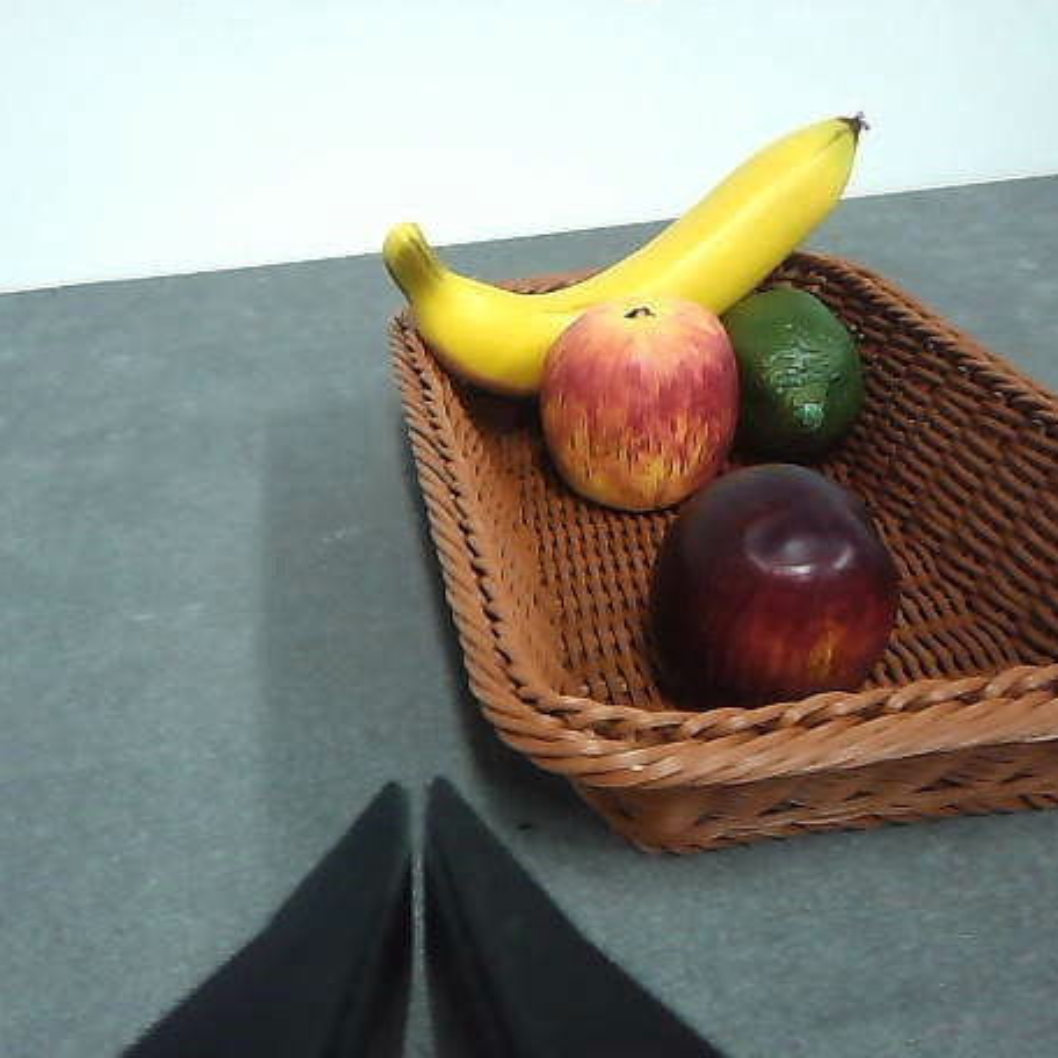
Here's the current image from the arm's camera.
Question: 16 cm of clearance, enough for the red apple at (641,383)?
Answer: Yes.

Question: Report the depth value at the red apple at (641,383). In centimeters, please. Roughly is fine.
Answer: Estimated at 34 cm.

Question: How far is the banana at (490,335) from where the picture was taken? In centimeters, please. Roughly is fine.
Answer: Maybe 39 cm.

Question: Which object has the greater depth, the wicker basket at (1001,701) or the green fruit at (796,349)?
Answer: Farther: the green fruit

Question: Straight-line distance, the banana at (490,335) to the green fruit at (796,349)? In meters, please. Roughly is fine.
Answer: I get 0.11 m.

